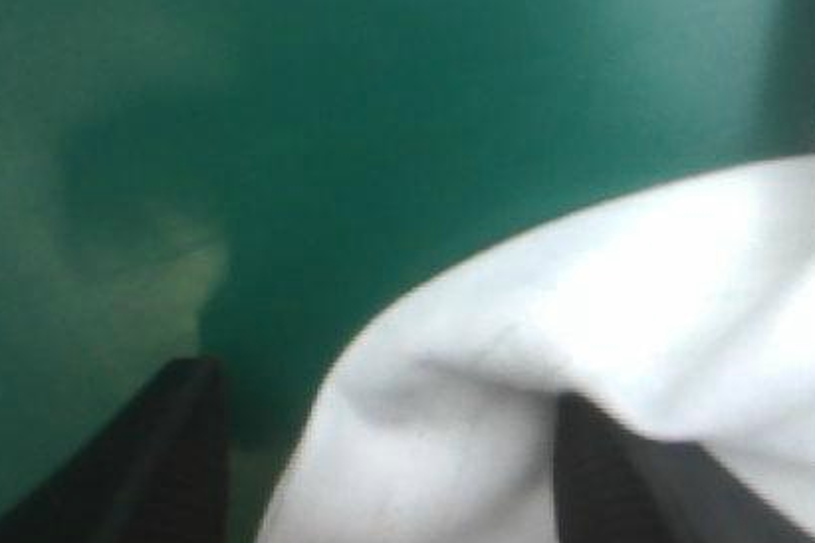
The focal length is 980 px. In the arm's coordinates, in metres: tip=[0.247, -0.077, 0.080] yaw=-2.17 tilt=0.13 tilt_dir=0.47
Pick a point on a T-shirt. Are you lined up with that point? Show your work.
T-shirt: at (459, 466)
Going straight down, the gripper lands at: (404, 419)
Gap right in the image ≈ 0.007 m
Gap up in the image ≈ -0.006 m
Image right, in the arm's axes = (cos(yaw), sin(yaw)) = (cos(-2.17), sin(-2.17)) = (-0.564, -0.826)
Image up, in the arm's axes = (-sin(yaw), cos(yaw)) = (0.826, -0.564)
Move = gap right × image right + gap up × image up = 0.007 × (-0.564, -0.826) + (-0.006) × (0.826, -0.564) = (-0.009, -0.002) m
Target = tip + move = (0.247, -0.077) + (-0.009, -0.002) = (0.238, -0.079) m
Distance to move = √((-0.009)² + (-0.002)²) = 0.009 m
Lined up (within 0.02 m)? 0.009 < 0.02, so yes
